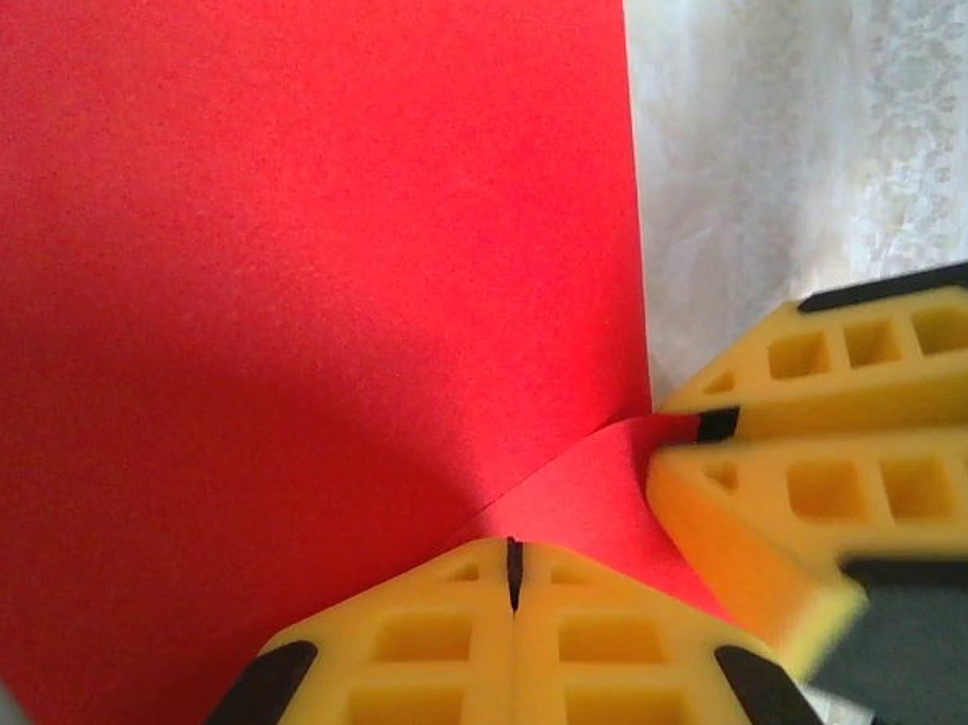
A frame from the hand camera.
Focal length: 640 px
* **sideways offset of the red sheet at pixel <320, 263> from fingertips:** Left: 2.2 centimetres
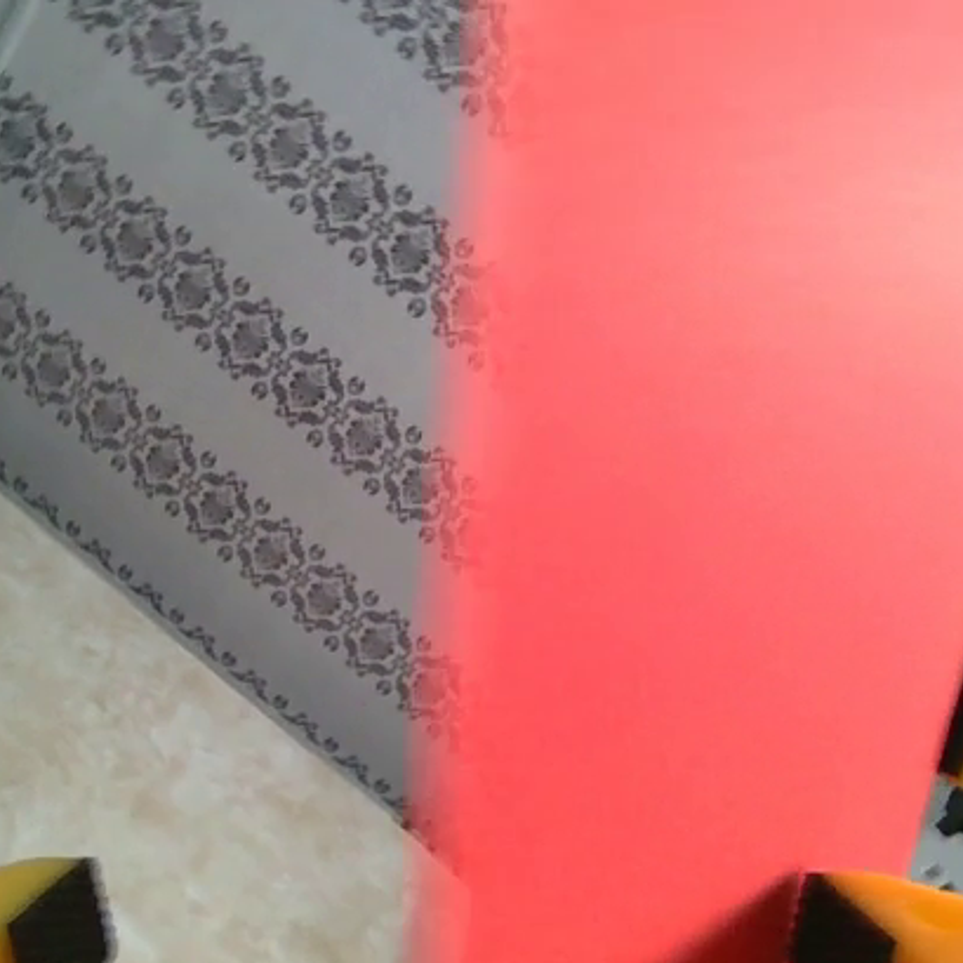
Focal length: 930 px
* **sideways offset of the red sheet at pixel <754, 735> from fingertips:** Right: 2.8 centimetres
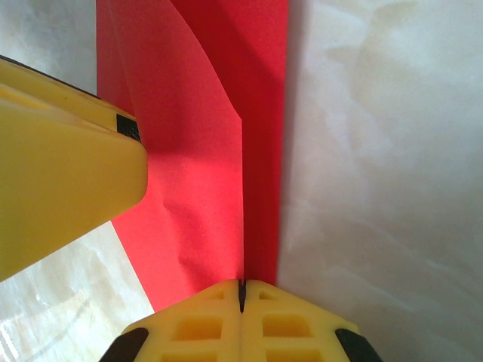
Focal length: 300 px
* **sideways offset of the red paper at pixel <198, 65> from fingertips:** Left: 1.4 centimetres
